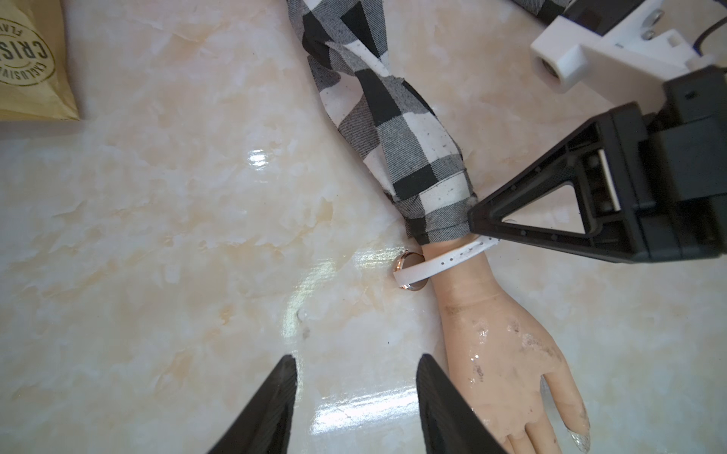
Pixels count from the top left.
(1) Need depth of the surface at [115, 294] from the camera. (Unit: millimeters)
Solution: 206 millimeters
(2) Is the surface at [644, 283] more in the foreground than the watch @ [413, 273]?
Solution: No
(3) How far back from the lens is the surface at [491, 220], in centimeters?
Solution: 15.0 centimeters
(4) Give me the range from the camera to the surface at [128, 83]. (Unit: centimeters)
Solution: 23.3 centimeters
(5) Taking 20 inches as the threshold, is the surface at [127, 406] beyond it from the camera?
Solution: No
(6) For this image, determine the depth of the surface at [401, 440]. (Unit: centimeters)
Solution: 20.2 centimeters
